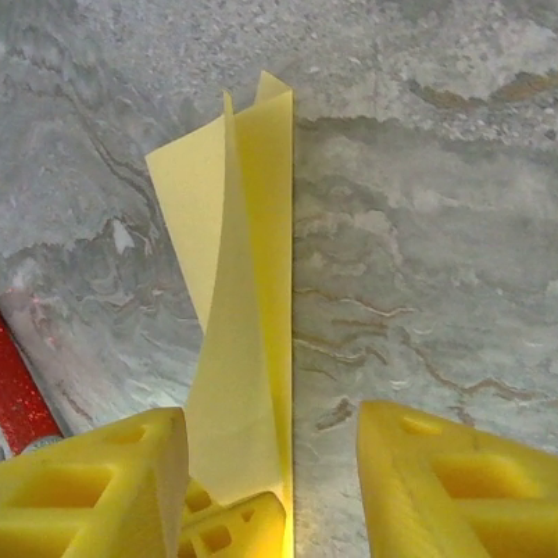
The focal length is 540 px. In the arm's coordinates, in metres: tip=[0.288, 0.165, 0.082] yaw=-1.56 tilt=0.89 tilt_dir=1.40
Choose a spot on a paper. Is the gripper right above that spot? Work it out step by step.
Paper: pixel (244, 294)
Going straight down, the gripper lands at: (480, 313)
Offset right in the picture ≈ -0.078 m
Offset up in the picture ≈ -0.016 m, after correcting for the viewing angle (in raw pixels, the point is above the landing spot)
Picture right, in the arm's axes = (cos(yaw), sin(yaw)) = (cos(-1.56), sin(-1.56)) = (0.011, -1.000)
Picture up, in the arm's axes = (-sin(yaw), cos(yaw)) = (1.000, 0.011)
Move = offset right · picture right + offset up · picture up = -0.078 · (0.011, -1.000) + (-0.016) · (1.000, 0.011) = (-0.017, 0.078) m
New position = tip + move = (0.288, 0.165) + (-0.017, 0.078) = (0.271, 0.243) m
Length of the move = √((-0.017)² + 0.078²) = 0.080 m
Lined up (within 0.02 m)? 0.080 ≥ 0.02, so no
